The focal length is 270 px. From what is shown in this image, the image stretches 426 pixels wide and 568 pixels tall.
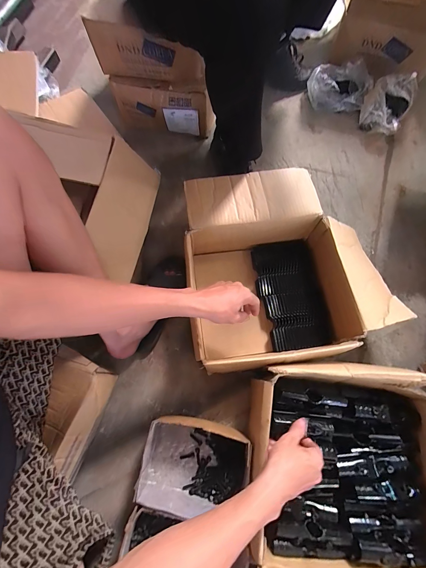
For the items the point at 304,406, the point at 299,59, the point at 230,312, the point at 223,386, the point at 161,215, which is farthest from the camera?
the point at 299,59

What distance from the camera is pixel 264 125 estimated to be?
869 mm

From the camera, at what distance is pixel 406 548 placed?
0.446 meters

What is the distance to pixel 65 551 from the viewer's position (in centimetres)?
36.2

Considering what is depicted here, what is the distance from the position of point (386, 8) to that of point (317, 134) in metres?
0.346

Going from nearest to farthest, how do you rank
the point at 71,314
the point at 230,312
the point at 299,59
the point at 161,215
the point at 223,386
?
the point at 71,314
the point at 230,312
the point at 223,386
the point at 161,215
the point at 299,59

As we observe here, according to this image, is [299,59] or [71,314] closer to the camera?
[71,314]

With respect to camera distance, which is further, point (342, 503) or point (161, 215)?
point (161, 215)

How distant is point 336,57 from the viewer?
36.79 inches

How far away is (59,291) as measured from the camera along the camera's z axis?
323 mm

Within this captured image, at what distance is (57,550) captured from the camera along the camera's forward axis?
1.177 feet

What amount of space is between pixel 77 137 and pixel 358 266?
64.3cm

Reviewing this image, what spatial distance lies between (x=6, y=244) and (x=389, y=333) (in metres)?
0.768

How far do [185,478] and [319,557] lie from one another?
0.267 meters

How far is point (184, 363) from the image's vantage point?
61.7 cm

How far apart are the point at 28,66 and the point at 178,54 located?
482 millimetres

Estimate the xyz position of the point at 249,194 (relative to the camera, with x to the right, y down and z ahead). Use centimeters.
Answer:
(8.5, -20.5, 61.8)

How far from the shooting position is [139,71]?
2.405 ft

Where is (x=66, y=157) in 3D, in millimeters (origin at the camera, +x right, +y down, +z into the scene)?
(-287, -248, 526)

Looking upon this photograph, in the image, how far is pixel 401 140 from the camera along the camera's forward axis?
83.7 cm

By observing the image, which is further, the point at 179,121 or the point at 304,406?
the point at 179,121

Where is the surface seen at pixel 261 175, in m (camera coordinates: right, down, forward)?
(0.112, -0.254, 0.629)

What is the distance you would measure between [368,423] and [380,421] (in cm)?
2.3
